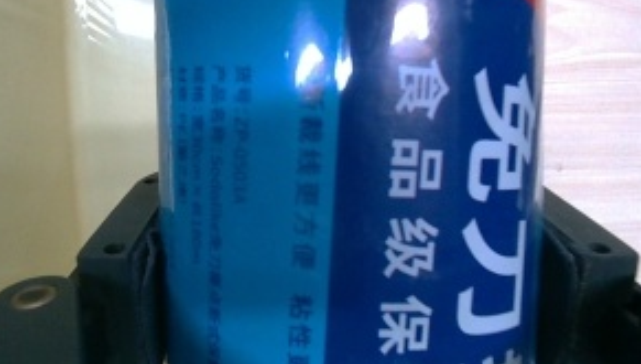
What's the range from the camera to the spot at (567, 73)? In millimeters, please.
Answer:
About 342mm.
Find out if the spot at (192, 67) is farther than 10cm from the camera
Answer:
Nope.
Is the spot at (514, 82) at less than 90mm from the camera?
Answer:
Yep.
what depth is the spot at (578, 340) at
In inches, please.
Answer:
About 3.0in.
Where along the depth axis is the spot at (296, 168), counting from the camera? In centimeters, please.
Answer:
About 5.7cm.
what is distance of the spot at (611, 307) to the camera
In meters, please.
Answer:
About 0.074m.
